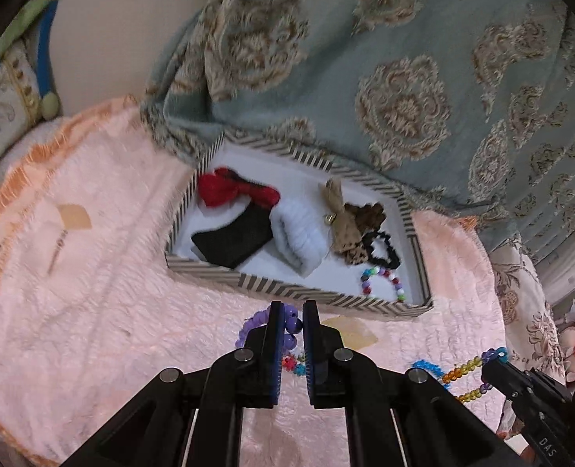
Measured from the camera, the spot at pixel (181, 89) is 32.1cm away.
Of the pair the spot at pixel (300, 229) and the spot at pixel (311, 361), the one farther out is the spot at pixel (300, 229).
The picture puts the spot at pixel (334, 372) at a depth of 7.6cm.
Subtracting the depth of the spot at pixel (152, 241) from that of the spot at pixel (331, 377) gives -15.9cm.
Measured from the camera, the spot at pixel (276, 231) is 26.0cm away.
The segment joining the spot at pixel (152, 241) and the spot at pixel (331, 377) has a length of 23.1cm.
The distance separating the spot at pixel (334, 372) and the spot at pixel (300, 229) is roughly 19.3cm.
